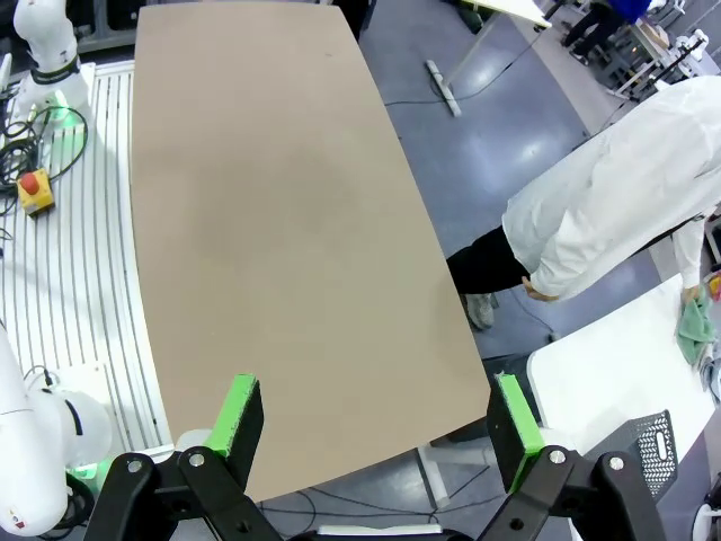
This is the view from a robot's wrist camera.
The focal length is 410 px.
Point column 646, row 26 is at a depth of 284.9 centimeters.
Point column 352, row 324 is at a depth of 73.3 centimeters.
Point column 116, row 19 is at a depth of 148.7 centimeters.
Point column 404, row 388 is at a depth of 72.6 centimeters.
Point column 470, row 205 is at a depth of 218.7 centimeters.
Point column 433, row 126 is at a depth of 231.4 centimeters.
